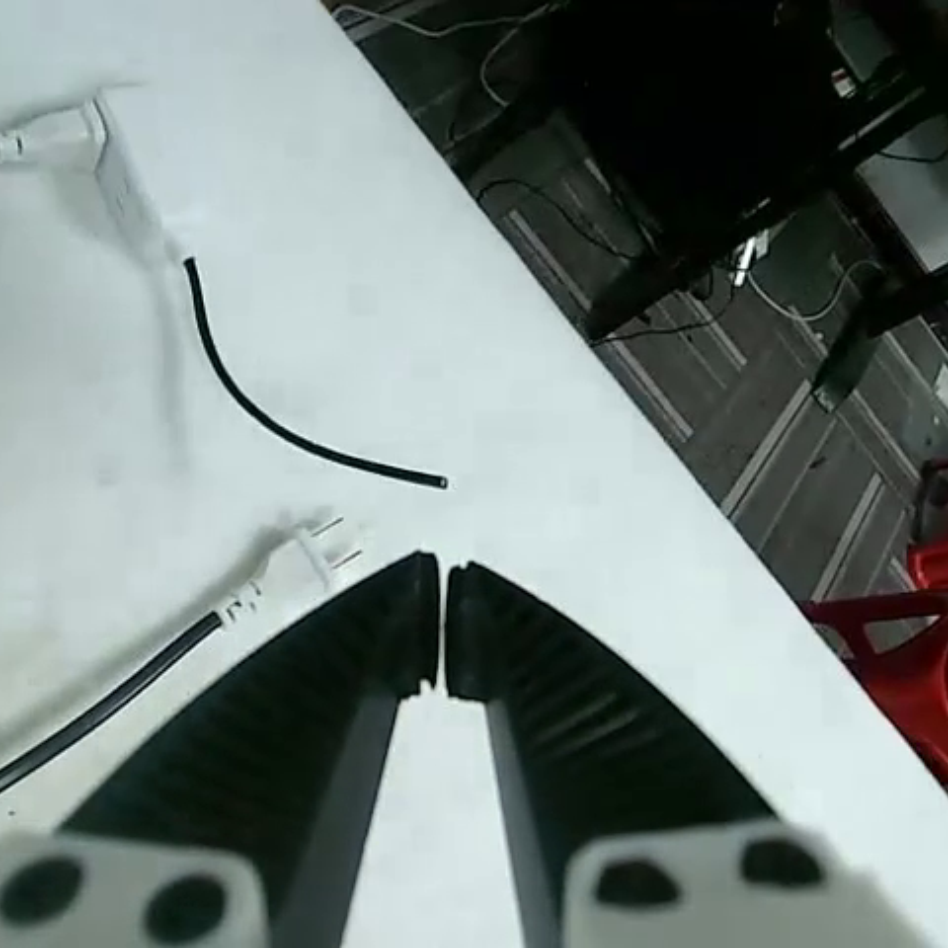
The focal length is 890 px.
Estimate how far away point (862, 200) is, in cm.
213.6
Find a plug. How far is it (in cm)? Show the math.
Pixel: (305, 571)
Edges: (225, 627), (355, 533)
Size in pixels = √((355 - 225)² + (627 - 533)²) = 160 px
Physical size ≈ 5.6 cm
Distance from the camera = focal length × physical size / size in pixels = 890 × 5.6 / 160 = 31.1 cm
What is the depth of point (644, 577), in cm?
38.4
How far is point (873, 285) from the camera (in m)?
2.14
